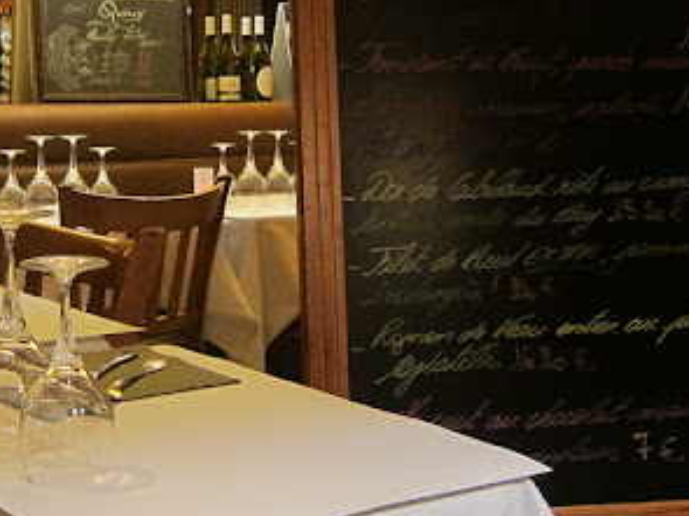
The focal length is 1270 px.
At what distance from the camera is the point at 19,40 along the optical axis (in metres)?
4.90

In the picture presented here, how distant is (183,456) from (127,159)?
12.5 feet

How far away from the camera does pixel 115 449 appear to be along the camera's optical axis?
46.8 inches

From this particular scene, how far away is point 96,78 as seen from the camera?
4.98m

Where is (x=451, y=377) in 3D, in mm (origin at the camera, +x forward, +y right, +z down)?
(1837, 149, 167)

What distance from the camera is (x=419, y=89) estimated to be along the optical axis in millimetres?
1830

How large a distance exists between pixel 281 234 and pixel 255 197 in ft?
1.95

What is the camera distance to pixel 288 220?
12.3ft

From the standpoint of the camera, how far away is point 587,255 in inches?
75.5

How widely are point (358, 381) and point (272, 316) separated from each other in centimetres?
200

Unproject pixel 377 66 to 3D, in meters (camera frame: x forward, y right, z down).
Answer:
(1.80, 0.05, -0.27)

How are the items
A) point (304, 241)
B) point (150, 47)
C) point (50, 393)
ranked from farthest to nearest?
point (150, 47) → point (304, 241) → point (50, 393)

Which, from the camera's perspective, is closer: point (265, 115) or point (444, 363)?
point (444, 363)

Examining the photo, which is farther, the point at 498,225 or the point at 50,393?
the point at 498,225

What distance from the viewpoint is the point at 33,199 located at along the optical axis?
3909 mm

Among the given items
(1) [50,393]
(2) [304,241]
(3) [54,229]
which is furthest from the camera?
(3) [54,229]

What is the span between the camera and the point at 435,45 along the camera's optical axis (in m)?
1.84

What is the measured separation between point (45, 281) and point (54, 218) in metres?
0.60

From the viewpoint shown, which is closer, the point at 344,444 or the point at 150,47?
the point at 344,444

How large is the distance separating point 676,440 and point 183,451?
0.98 m

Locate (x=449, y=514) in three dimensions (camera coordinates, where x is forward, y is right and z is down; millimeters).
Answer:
(1103, 87, 216)

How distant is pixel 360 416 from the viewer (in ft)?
4.34

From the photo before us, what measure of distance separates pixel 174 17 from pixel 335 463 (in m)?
4.25
